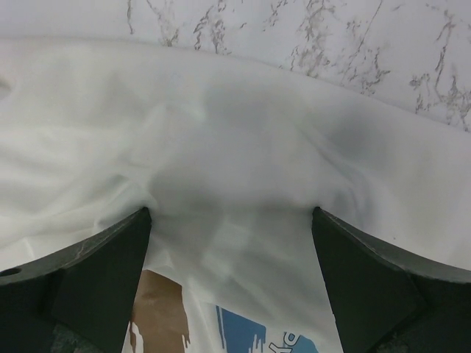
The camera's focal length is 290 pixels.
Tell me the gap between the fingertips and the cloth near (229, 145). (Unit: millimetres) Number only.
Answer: 37
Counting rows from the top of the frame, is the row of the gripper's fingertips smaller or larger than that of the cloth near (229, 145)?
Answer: larger
